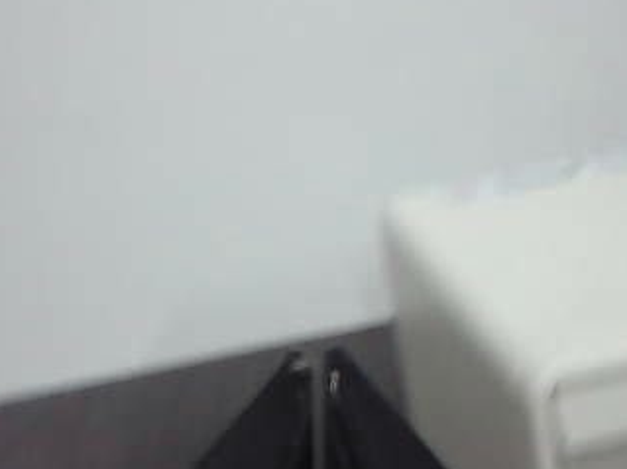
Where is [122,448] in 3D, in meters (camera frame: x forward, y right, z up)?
(0.683, -0.142, -0.159)

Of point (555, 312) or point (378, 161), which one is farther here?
point (378, 161)

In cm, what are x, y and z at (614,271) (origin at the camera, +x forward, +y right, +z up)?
(35.4, 11.9, -1.5)

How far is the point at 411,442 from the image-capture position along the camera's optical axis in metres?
0.095

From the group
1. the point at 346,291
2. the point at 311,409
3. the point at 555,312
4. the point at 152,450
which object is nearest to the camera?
the point at 311,409

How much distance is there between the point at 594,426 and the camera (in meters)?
0.292

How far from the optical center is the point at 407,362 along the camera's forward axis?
1.553 feet

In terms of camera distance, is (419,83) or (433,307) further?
(419,83)

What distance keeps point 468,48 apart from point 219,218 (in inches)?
9.93

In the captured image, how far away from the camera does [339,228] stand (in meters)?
0.763

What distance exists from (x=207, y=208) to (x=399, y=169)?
0.166 m

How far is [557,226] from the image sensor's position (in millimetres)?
412

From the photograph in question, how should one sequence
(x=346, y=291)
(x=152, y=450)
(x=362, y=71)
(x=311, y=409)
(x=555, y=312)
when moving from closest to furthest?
(x=311, y=409)
(x=555, y=312)
(x=152, y=450)
(x=362, y=71)
(x=346, y=291)

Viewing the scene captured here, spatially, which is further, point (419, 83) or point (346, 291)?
point (346, 291)

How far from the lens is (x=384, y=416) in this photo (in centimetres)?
10.0

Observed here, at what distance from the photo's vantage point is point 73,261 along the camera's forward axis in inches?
29.42

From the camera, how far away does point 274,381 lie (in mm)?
107

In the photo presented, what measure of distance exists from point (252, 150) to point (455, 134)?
0.171 meters

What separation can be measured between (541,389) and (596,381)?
18 millimetres

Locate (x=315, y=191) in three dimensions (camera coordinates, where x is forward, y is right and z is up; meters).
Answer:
(0.752, 0.002, 0.037)

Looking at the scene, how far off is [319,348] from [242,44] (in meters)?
0.271

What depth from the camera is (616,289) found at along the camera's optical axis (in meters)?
0.340

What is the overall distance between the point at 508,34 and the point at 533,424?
50.0 centimetres
